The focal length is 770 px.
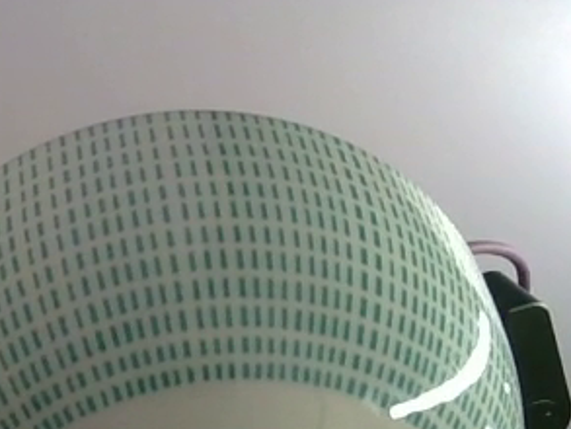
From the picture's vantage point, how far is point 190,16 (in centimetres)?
75.6

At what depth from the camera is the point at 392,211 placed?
0.105 m

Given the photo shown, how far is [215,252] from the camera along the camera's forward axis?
0.091 meters

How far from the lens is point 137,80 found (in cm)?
76.0

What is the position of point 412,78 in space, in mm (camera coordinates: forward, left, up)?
(785, -119, 131)

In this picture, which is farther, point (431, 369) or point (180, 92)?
point (180, 92)

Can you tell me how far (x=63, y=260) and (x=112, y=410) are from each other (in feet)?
0.063

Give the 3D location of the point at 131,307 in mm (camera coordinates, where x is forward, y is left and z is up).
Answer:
(87, 18, -11)

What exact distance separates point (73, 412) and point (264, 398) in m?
0.022

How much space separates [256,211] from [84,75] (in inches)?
27.66

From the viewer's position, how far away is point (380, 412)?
3.62 inches

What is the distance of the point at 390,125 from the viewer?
2.586ft

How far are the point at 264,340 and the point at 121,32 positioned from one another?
0.711 metres

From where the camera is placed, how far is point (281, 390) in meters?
0.087

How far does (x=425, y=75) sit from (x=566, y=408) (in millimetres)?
433

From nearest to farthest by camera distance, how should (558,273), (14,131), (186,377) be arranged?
1. (186,377)
2. (14,131)
3. (558,273)

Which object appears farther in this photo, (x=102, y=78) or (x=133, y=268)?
(x=102, y=78)

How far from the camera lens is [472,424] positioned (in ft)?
0.331

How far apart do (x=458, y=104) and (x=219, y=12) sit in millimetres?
251

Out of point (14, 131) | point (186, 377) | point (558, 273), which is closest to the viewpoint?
point (186, 377)

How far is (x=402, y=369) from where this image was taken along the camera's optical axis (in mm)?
95

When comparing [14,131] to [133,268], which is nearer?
[133,268]

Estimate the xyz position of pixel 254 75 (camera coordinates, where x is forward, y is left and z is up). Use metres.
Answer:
(0.769, 0.033, 0.137)
